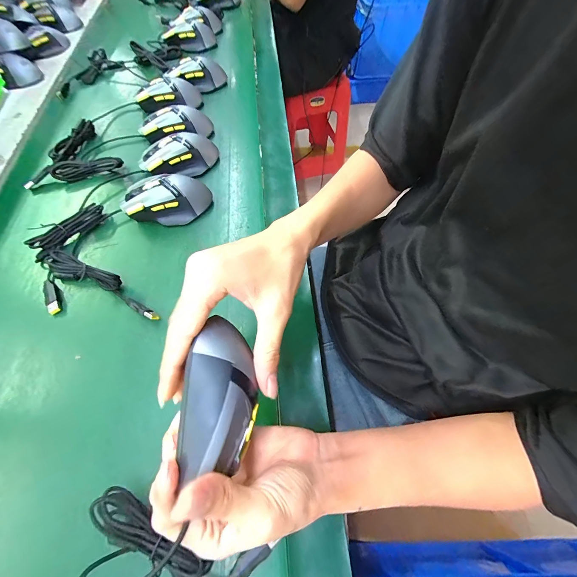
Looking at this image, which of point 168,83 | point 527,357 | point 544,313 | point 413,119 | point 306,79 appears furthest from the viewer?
point 306,79

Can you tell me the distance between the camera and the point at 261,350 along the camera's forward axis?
19.4 centimetres

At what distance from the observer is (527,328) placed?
229 mm

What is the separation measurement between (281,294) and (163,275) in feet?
0.741

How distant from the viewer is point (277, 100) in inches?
21.72

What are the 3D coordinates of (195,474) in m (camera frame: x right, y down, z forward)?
(-0.052, 0.104, 0.153)

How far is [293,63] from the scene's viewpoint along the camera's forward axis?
881 mm

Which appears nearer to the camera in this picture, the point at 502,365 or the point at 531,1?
the point at 531,1

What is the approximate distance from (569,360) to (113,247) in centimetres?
49.5

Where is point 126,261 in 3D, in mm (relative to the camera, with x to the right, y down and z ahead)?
(-214, -36, 367)

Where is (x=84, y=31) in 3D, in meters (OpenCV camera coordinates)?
(-0.475, -0.599, 0.656)

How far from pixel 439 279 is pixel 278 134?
0.376 m

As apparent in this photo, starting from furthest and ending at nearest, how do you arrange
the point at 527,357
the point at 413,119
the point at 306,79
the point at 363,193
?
1. the point at 306,79
2. the point at 363,193
3. the point at 413,119
4. the point at 527,357

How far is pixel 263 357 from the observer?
0.637ft

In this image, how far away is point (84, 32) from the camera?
0.658 m

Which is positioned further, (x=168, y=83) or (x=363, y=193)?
(x=168, y=83)

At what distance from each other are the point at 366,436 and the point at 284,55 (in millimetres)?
1039

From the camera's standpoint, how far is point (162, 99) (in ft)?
1.654

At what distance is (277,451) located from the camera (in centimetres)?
21.0

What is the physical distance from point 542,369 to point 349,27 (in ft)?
3.754

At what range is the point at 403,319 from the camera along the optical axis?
313 mm

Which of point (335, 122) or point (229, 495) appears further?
point (335, 122)

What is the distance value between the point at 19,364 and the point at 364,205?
1.507 feet
